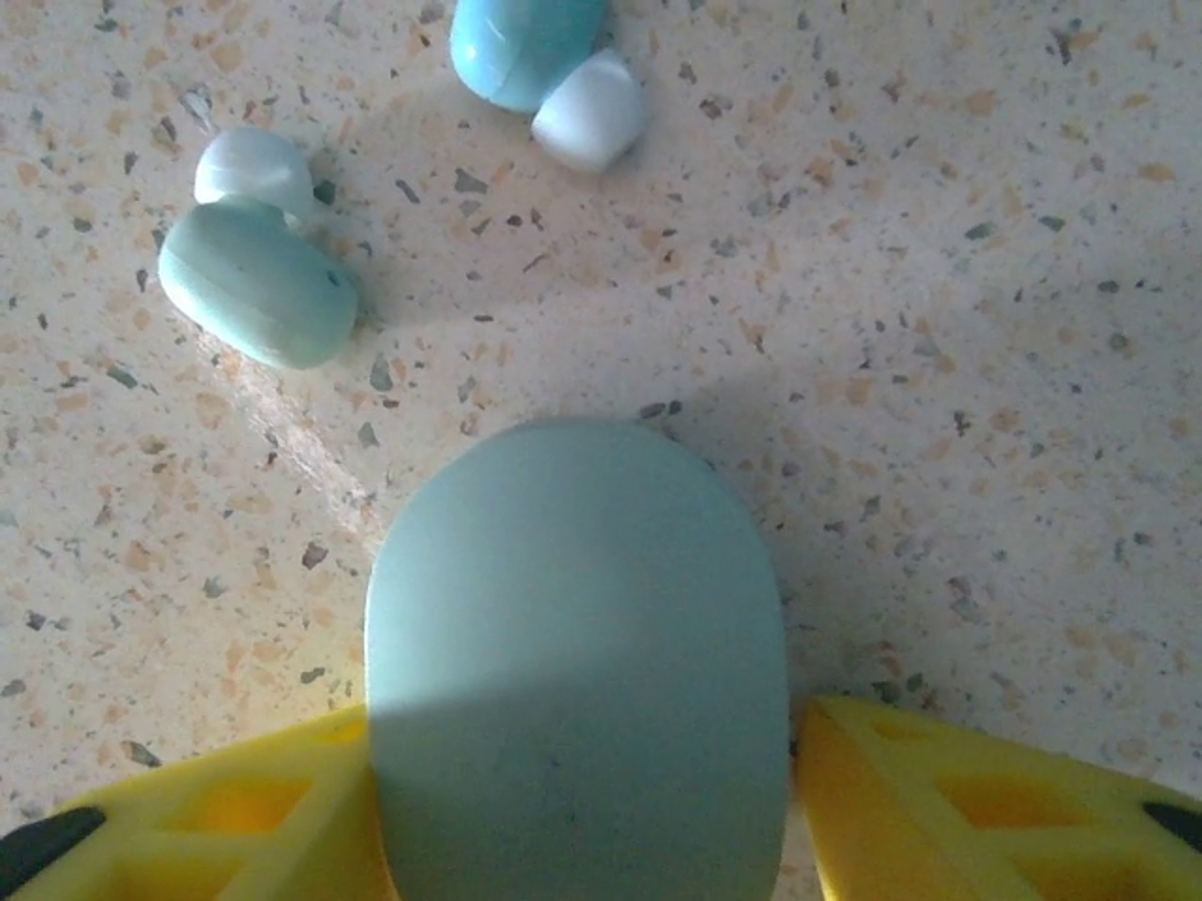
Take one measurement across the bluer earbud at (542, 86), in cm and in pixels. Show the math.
Actual span ≈ 1.8 cm
Edges: (468, 86), (639, 86)
Span in pixels = 639 - 468 = 171 px
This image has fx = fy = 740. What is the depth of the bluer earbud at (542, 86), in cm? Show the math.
Distance = focal length · actual span / span in pixels = 740 · 1.8 / 171 = 7.8 cm
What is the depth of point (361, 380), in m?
0.090
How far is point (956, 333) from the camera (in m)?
0.085
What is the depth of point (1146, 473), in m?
0.085
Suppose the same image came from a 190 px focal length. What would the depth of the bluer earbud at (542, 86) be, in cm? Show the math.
Distance = focal length · actual span / span in pixels = 190 · 1.8 / 171 = 2.0 cm
